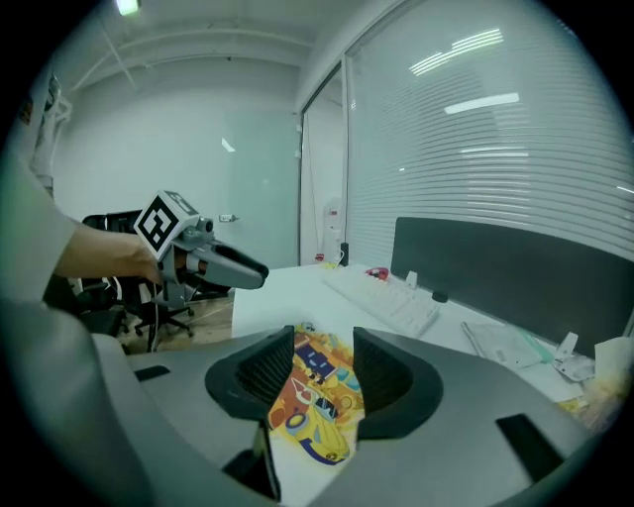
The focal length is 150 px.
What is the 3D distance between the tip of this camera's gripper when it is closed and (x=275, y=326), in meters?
0.24

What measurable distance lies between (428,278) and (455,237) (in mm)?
166

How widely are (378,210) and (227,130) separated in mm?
1899

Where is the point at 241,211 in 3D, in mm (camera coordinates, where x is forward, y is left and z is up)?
(1539, 882, 481)

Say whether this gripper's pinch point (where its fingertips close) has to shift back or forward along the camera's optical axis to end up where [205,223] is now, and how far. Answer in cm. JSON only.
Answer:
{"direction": "forward", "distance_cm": 8.6}

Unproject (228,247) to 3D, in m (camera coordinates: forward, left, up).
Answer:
(0.239, 0.160, 0.012)

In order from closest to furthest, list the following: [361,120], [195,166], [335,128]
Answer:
1. [361,120]
2. [195,166]
3. [335,128]

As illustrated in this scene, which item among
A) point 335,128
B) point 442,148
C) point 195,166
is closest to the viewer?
point 442,148

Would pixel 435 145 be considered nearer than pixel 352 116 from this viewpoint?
Yes

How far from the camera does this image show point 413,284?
1.614 feet

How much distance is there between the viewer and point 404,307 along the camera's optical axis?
1.076 ft

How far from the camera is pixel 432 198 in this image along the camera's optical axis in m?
0.44

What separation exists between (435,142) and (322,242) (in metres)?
1.95

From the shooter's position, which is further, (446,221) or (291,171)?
(291,171)

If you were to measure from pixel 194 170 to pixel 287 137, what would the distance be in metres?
1.14

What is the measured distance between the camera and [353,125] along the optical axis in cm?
73.3

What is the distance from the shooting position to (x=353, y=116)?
719 mm

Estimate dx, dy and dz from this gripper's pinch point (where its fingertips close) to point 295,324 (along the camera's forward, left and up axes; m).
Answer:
(0.212, 0.047, -0.106)

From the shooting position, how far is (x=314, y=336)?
28.2cm

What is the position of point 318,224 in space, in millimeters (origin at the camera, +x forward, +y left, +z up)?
(2148, 16, 433)

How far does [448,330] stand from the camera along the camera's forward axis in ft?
0.87

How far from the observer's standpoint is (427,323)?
0.909 feet

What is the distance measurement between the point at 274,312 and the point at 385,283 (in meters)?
0.34

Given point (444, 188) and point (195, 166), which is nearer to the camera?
point (444, 188)

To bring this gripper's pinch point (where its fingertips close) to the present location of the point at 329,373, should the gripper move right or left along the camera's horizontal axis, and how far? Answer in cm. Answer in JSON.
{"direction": "right", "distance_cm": 2.2}

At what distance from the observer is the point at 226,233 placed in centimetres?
153.4

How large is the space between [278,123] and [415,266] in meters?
2.02
